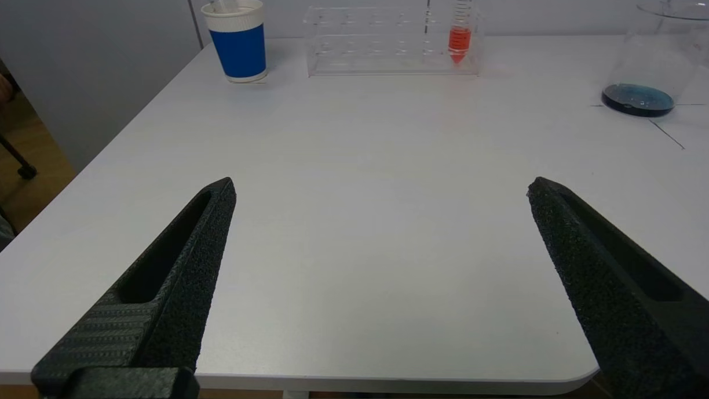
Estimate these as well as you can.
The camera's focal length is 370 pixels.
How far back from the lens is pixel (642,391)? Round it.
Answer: 0.07 metres.
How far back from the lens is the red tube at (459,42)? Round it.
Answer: 0.50 metres.
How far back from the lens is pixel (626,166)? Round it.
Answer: 0.35 metres.
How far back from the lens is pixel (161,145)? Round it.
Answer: 0.40 metres.
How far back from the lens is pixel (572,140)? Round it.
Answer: 0.38 metres.
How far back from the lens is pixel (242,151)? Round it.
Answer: 0.39 metres.
